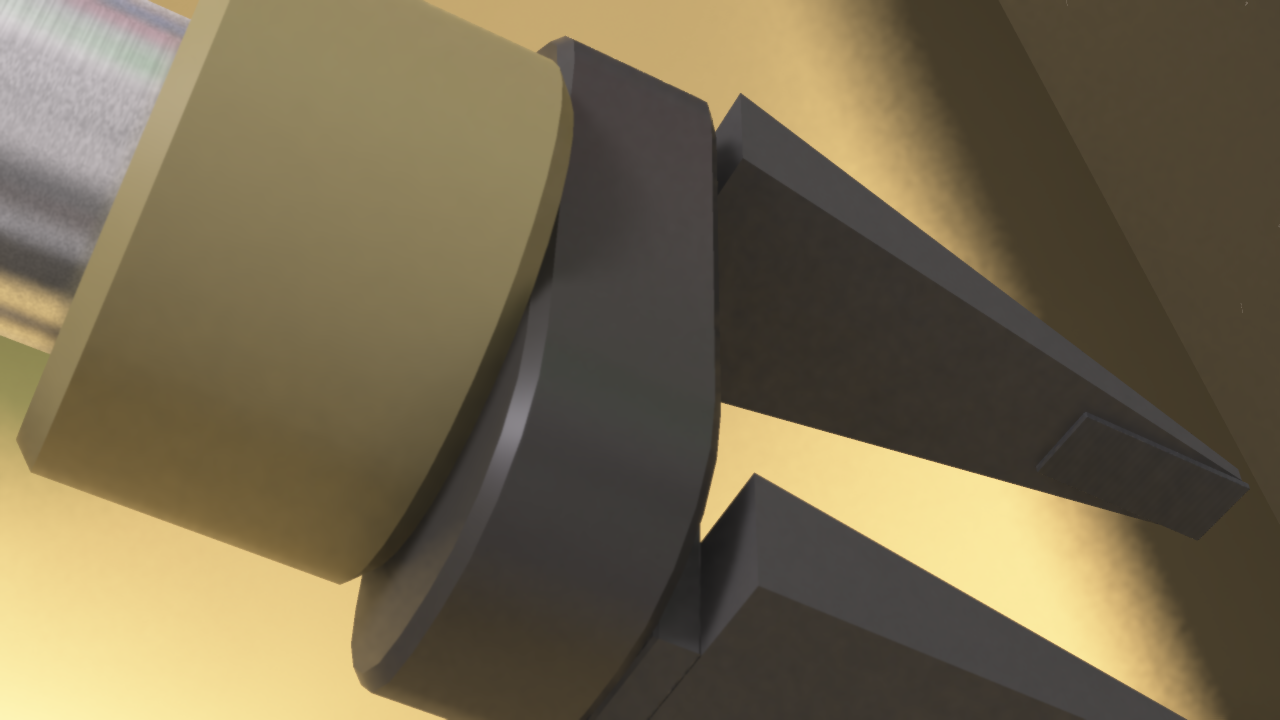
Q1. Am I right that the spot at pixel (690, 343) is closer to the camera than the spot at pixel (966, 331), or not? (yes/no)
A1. Yes.

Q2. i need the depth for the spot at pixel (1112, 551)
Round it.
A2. Close to 41 centimetres.

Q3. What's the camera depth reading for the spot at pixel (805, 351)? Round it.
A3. Its depth is about 28 centimetres.

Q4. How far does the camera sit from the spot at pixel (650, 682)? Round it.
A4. Its depth is about 21 centimetres.

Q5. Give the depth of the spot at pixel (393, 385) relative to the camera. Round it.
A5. Close to 20 centimetres.

